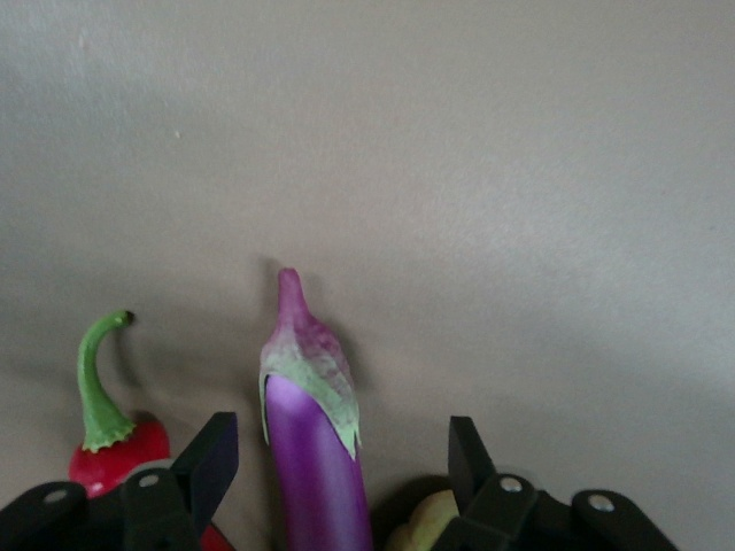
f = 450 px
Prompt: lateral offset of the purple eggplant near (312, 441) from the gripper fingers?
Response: 0.011 metres to the left.

